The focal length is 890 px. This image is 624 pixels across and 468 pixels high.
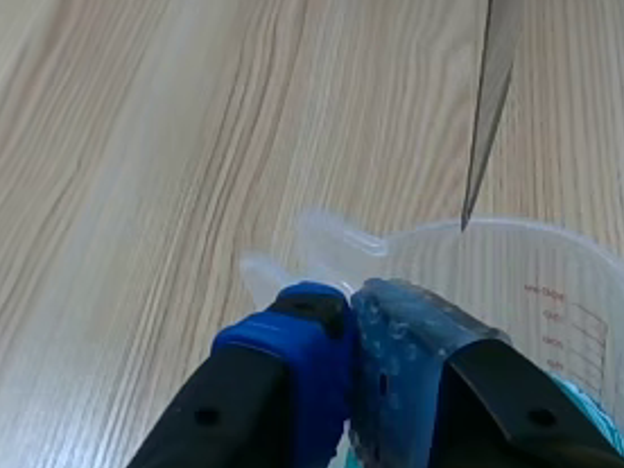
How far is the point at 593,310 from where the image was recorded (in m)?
0.24

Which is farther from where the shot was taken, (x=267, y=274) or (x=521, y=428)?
(x=267, y=274)

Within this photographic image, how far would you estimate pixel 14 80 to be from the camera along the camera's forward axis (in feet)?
1.63

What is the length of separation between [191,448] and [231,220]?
30.9 cm

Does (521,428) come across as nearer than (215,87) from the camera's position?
Yes

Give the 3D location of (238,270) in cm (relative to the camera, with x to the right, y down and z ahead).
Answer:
(-3.1, 1.5, 37.0)

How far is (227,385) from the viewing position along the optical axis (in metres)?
0.10

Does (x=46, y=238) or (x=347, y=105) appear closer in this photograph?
(x=46, y=238)

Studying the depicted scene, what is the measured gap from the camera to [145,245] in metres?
0.39

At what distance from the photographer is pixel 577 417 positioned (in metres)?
0.09

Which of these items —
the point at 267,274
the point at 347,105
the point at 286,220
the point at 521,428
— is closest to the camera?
the point at 521,428

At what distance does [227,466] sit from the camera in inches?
3.24

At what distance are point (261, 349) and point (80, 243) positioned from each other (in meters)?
0.31

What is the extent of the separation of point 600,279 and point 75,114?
31.5cm

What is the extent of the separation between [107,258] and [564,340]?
209mm

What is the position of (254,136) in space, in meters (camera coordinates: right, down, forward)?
(-0.028, -0.046, 0.429)

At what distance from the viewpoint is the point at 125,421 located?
32.7cm

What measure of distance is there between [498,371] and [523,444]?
0.01 metres

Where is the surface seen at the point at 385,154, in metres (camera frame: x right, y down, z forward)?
(0.033, -0.035, 0.404)

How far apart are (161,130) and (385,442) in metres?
0.35

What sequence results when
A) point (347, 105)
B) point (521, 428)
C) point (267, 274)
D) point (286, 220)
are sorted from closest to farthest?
point (521, 428)
point (267, 274)
point (286, 220)
point (347, 105)

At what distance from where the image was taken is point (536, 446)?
3.34 inches

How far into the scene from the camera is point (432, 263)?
0.25 m
